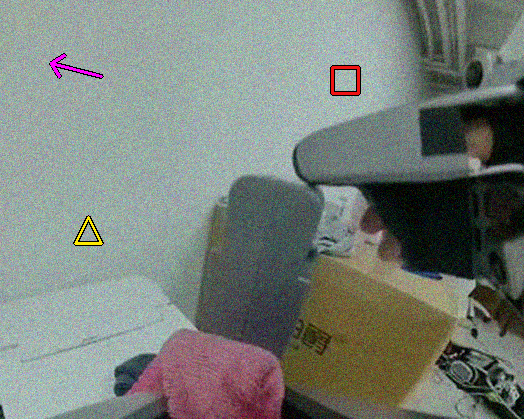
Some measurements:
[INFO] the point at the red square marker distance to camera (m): 1.45
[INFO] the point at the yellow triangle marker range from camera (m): 0.59
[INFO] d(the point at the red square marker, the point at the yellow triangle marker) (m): 1.49
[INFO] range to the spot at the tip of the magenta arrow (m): 0.43
